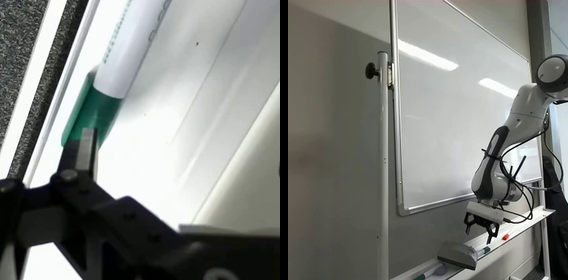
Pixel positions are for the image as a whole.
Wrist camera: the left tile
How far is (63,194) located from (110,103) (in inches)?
2.64

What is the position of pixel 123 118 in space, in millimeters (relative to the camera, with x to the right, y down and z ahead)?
(-9, -12, 193)

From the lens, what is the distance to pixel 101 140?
0.591 feet

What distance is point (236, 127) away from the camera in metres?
0.20

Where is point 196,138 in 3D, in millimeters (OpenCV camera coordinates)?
(31, -1, 206)

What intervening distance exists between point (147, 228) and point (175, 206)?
4.95 inches

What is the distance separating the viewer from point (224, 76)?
0.19 meters

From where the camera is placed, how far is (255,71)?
188 mm

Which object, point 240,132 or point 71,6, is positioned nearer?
point 240,132

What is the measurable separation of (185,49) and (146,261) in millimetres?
129

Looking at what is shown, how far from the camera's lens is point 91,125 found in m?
0.17

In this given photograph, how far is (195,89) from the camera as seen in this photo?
7.83 inches

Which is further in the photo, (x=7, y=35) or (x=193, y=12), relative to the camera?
(x=7, y=35)

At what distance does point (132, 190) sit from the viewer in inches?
8.59

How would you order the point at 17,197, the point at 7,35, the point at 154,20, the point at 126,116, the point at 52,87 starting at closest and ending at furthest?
1. the point at 17,197
2. the point at 154,20
3. the point at 126,116
4. the point at 7,35
5. the point at 52,87

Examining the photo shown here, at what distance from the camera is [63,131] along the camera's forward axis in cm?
17.9

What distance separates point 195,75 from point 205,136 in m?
0.03
